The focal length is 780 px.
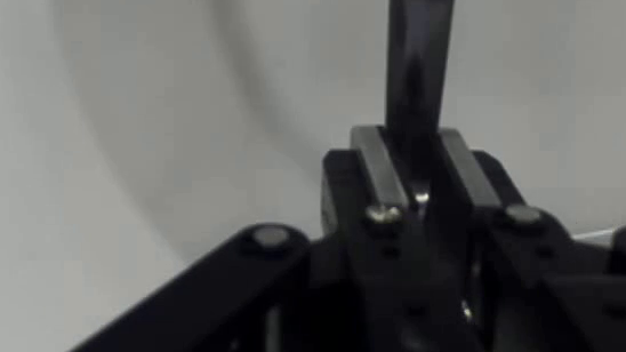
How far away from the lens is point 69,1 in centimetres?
19.4

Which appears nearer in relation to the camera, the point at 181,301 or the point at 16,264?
the point at 181,301

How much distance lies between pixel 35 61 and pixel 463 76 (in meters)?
0.122

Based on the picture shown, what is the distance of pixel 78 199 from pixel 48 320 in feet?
0.140

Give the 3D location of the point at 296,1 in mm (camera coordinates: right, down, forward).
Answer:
(-5, -48, 209)

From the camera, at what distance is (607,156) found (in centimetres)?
22.3

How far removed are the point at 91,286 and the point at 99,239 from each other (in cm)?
1.6

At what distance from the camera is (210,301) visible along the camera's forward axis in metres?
0.107

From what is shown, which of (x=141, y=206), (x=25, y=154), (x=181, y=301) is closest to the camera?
(x=181, y=301)

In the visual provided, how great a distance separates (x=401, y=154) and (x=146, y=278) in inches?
4.26

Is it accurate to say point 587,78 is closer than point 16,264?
Yes

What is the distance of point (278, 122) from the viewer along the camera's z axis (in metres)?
0.218

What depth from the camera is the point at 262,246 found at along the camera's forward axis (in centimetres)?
12.0

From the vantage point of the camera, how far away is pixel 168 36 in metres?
0.204

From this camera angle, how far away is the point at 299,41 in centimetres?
21.3

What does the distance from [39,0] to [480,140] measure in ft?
0.430

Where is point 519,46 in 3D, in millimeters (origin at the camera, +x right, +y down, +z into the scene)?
(55, -35, 213)

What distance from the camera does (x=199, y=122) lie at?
21.2cm

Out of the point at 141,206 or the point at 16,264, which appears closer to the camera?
the point at 141,206

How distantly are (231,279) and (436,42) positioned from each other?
76mm

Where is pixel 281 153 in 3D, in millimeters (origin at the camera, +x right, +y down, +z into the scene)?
(-9, -7, 220)

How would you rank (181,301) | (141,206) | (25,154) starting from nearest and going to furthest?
1. (181,301)
2. (141,206)
3. (25,154)

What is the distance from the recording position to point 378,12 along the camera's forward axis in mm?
210
